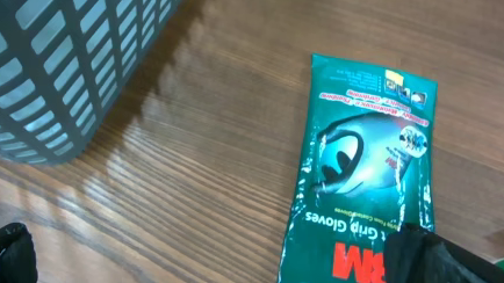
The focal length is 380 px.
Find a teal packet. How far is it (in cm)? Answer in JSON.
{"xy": [362, 189], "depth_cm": 35.5}
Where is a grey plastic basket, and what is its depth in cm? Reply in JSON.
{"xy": [1, 31], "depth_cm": 16.7}
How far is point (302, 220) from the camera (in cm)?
34.1
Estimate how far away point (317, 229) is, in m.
0.337
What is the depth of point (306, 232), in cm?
33.6
